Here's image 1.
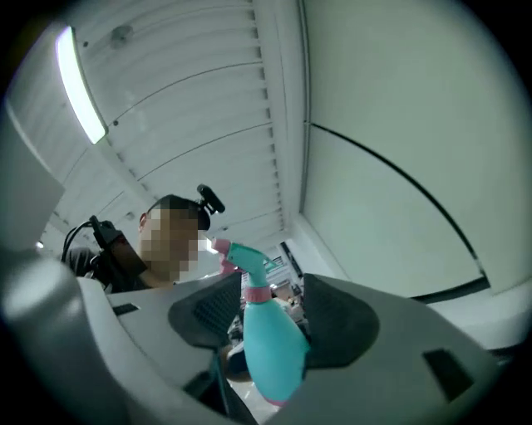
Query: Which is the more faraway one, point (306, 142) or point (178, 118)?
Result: Point (306, 142).
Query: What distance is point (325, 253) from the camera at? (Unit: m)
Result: About 2.1m.
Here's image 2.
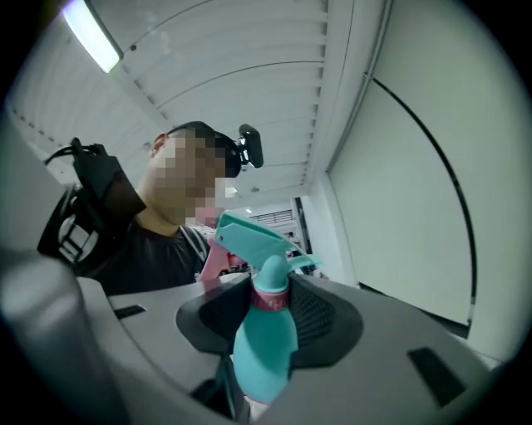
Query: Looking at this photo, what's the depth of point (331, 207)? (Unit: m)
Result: About 2.1m.
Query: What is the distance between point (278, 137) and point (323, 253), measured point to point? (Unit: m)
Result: About 2.8m.
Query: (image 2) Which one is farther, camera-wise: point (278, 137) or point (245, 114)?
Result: Point (278, 137).
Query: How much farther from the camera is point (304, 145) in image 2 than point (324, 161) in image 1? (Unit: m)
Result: 0.7m.
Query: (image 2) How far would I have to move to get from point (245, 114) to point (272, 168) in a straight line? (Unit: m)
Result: About 1.3m.
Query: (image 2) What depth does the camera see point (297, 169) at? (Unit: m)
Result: About 2.6m.
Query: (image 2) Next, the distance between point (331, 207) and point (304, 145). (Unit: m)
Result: About 1.2m.
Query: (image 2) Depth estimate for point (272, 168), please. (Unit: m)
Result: About 2.5m.
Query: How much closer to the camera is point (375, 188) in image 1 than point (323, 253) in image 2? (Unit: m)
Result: 2.1m.
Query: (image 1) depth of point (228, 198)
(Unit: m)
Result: About 2.0m.
